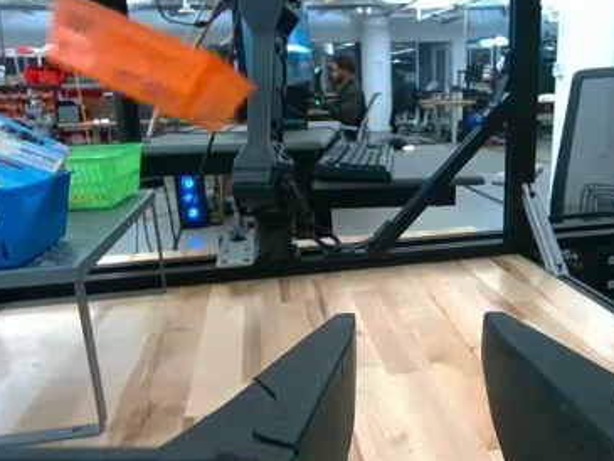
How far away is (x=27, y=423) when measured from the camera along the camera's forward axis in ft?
1.506

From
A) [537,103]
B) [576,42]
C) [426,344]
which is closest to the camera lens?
[426,344]

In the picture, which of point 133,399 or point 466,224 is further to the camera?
point 466,224

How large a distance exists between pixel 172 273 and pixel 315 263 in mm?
191

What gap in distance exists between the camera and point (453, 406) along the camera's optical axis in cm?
42.1

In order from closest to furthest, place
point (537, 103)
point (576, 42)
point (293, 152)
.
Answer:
point (537, 103) → point (293, 152) → point (576, 42)

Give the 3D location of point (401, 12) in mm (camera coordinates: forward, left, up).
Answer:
(3885, -685, 1571)

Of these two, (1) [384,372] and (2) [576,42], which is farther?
(2) [576,42]

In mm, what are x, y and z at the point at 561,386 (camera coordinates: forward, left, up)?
(70, -35, -21)

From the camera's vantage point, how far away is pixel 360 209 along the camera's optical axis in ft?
3.669

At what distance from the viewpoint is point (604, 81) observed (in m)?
1.562

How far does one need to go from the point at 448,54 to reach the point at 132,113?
3.275 metres

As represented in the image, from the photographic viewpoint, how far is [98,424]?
17.38 inches

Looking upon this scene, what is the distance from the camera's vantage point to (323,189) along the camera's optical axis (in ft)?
3.571

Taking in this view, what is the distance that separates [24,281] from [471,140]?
0.565 meters

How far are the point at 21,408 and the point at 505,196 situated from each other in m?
0.630

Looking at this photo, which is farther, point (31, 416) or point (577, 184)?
point (577, 184)

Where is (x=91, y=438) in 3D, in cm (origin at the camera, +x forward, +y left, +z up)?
(43.0, 16.1, -15.7)

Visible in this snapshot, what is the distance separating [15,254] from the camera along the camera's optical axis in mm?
397

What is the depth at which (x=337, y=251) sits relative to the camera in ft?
2.578

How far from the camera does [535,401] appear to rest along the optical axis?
77 mm

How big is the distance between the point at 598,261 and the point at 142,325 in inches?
25.51
